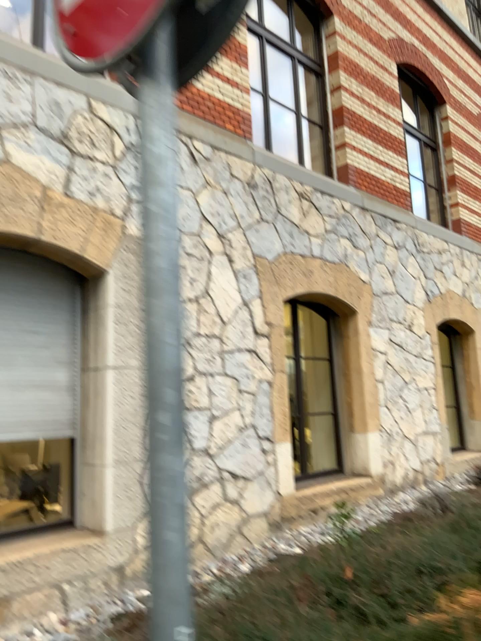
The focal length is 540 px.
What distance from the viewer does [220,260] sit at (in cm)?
470

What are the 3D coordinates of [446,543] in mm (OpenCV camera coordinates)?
(1192, 1327, 3100)

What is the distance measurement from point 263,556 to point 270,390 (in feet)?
4.58

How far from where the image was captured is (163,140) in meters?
1.11

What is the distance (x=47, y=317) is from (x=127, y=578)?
187cm

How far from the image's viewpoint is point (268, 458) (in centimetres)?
479

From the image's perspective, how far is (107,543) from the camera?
11.5 feet

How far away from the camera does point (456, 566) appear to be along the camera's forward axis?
2850 millimetres

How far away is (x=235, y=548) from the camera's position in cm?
434

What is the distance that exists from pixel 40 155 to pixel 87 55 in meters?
2.82

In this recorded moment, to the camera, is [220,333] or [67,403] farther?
[220,333]

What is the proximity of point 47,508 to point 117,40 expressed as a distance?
347 centimetres

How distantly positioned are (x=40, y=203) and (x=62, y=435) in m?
1.64

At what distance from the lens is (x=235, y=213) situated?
499cm

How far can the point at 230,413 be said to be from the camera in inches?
179

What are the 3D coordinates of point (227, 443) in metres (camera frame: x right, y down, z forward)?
(-0.10, 1.08, 4.49)

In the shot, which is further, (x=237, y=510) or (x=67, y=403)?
(x=237, y=510)

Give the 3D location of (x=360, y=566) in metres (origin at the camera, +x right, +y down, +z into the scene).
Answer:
(0.69, 1.43, 3.04)

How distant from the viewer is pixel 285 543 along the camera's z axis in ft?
14.5

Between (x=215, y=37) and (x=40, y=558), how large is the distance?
124 inches
